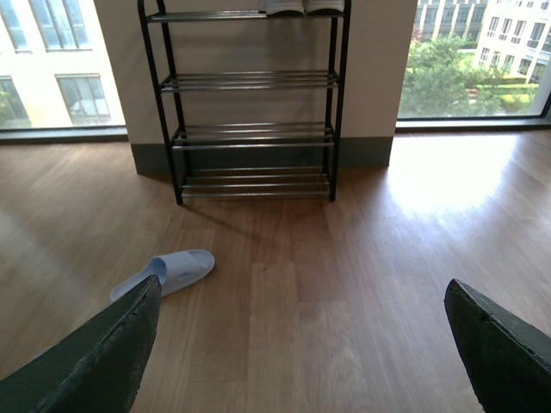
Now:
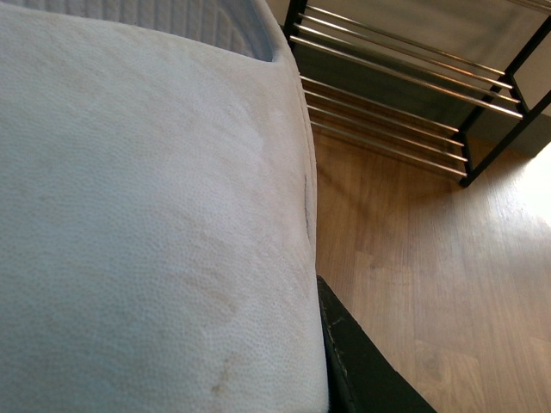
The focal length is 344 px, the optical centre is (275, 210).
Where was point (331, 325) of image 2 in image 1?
on the gripper
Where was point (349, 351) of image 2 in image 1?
on the gripper
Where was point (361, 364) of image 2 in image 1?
on the gripper
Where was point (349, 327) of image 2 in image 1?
on the gripper
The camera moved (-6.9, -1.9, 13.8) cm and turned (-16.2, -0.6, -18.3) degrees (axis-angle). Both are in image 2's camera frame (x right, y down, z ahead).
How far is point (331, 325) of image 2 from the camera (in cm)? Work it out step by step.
Same point in image 1: it moves with the camera, so can't triangulate
Estimated depth ≈ 7.1 cm
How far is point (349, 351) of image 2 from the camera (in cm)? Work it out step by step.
Same point in image 1: it moves with the camera, so can't triangulate
Estimated depth ≈ 6.7 cm
